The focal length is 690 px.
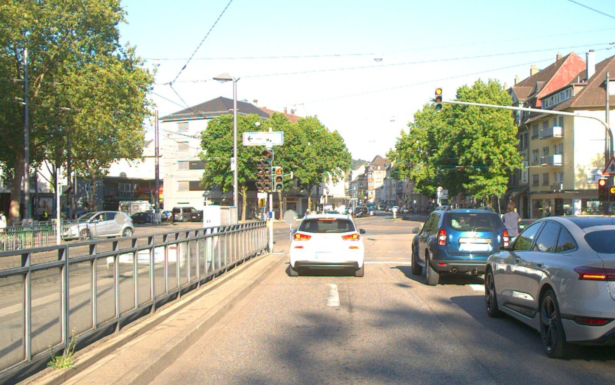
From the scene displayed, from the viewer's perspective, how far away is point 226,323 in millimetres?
9619

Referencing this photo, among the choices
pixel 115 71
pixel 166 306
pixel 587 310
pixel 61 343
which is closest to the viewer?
pixel 587 310

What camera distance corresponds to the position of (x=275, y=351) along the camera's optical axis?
7.64 metres

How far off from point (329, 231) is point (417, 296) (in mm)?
3915

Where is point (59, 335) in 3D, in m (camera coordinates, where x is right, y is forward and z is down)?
(-2.65, 7.52, 1.46)

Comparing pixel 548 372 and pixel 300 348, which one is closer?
pixel 548 372

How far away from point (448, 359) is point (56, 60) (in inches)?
2215

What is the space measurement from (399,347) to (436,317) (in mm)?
2215

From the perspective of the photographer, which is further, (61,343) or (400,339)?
(400,339)

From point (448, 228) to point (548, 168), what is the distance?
64354mm

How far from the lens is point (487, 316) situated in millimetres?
10101

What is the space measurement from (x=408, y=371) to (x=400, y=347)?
127 cm

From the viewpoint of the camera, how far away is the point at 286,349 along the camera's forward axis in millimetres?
7724

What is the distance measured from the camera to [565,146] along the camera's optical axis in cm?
6861

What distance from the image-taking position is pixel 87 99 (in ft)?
172

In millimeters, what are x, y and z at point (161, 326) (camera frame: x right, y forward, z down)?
(-1773, 8465, 1561)

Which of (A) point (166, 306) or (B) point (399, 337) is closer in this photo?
(B) point (399, 337)

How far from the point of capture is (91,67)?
168 ft

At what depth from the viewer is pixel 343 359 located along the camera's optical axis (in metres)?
7.10

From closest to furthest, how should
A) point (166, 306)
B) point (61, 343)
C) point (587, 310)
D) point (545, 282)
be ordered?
point (587, 310), point (61, 343), point (545, 282), point (166, 306)

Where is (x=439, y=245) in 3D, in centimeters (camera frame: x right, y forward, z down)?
(278, 1422, 107)

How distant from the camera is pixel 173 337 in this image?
7.82m

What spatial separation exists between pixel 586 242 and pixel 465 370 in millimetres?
1872
